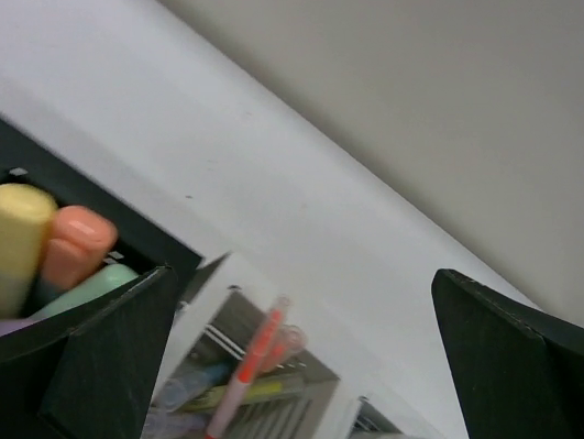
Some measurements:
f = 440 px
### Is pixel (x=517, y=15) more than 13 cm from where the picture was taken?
yes

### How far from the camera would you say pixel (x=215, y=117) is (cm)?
39.0 cm from the camera.

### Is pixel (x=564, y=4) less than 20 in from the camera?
yes

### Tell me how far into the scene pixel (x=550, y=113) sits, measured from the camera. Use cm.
35.8 cm from the camera.

